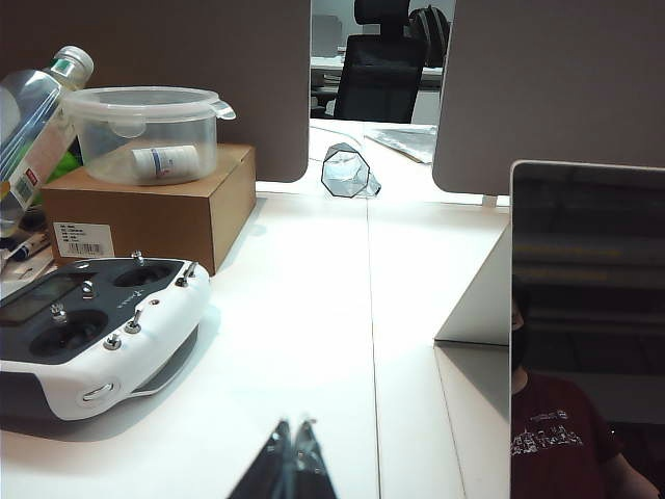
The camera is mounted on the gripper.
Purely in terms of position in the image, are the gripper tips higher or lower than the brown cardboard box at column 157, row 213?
Lower.
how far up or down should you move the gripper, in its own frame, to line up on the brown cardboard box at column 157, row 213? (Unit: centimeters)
Down 8.8 cm.
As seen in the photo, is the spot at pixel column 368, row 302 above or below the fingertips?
Above.
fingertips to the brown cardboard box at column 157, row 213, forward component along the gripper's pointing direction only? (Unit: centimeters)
~34.6 cm.
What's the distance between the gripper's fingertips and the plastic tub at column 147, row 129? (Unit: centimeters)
~42.4 cm.
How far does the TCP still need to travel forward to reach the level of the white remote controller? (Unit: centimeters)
~16.4 cm.
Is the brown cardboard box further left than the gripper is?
Yes.
